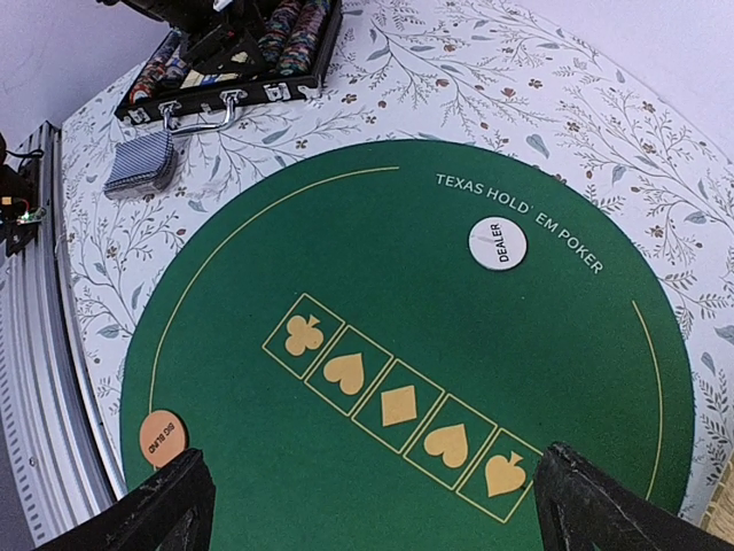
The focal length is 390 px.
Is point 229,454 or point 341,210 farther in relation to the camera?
point 341,210

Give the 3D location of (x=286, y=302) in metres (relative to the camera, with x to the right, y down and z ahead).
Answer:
(-0.066, 0.024, 0.307)

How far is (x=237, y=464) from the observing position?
0.258 metres

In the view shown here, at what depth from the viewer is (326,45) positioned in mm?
410

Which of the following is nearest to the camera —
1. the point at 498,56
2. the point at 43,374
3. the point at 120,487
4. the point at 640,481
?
the point at 640,481

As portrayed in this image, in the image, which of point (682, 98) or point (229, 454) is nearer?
point (229, 454)

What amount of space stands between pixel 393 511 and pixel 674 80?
1.729 feet

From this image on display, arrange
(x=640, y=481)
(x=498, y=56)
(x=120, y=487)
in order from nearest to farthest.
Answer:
(x=640, y=481)
(x=120, y=487)
(x=498, y=56)

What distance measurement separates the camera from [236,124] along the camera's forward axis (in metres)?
0.412

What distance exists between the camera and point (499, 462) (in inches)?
9.30

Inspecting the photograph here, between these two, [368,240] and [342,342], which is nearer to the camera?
[342,342]

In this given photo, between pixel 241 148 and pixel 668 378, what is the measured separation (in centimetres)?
45.8

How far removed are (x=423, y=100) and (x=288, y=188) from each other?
6.77 inches

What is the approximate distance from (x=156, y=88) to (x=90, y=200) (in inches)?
6.87

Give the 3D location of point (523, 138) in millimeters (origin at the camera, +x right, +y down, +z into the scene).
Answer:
(152, -132, 348)

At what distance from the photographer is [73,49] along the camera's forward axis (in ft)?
1.572

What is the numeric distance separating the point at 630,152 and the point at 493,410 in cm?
29.5

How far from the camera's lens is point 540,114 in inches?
14.12

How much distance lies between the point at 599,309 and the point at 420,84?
29.7 cm

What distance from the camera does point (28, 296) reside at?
1.180ft

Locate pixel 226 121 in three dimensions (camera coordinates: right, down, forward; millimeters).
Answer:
(-163, -173, 403)

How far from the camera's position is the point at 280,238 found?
0.334 meters

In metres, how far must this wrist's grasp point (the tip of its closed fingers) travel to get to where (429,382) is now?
0.180

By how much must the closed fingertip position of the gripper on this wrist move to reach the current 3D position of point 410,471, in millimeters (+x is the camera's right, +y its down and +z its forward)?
(27, 83, 149)

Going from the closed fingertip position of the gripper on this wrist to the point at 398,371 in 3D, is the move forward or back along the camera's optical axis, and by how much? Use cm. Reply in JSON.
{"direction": "forward", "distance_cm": 18.0}

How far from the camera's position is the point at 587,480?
69 mm

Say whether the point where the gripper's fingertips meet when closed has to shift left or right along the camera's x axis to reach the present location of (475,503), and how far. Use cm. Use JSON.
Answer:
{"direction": "right", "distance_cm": 7.1}
